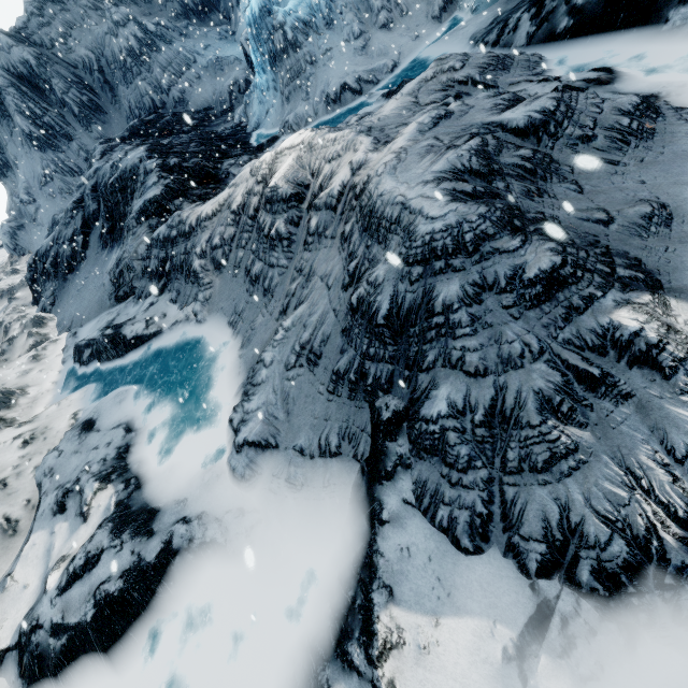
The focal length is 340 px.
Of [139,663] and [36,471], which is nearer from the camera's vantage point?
[139,663]

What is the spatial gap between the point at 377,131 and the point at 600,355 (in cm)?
508

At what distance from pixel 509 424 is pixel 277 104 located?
672 inches

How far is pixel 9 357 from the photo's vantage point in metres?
12.2

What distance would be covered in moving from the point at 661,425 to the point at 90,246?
59.5ft

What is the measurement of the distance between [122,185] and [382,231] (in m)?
12.8

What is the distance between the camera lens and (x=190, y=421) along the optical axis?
6.22 metres

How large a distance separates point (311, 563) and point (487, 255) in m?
3.56

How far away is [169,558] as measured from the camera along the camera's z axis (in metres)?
4.25

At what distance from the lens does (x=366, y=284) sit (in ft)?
12.7

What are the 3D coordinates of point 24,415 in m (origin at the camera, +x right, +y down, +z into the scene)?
(-8.43, 1.88, 9.07)

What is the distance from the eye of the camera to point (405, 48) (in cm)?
1178

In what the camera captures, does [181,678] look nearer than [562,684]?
No

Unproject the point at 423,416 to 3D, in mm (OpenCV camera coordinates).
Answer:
(725, 665, 3154)

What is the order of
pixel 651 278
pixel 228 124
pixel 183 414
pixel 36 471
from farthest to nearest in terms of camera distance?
pixel 228 124, pixel 36 471, pixel 183 414, pixel 651 278

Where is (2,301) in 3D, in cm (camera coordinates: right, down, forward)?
(-1848, -230, 1862)

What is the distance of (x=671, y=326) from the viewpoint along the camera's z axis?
2654 millimetres

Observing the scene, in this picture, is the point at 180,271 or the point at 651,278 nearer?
the point at 651,278

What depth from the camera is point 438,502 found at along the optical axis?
9.84ft

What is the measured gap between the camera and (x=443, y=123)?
185 inches

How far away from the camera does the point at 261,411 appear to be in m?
4.73

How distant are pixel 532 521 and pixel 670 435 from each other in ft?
3.71

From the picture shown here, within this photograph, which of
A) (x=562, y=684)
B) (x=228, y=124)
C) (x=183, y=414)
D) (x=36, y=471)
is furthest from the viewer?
(x=228, y=124)
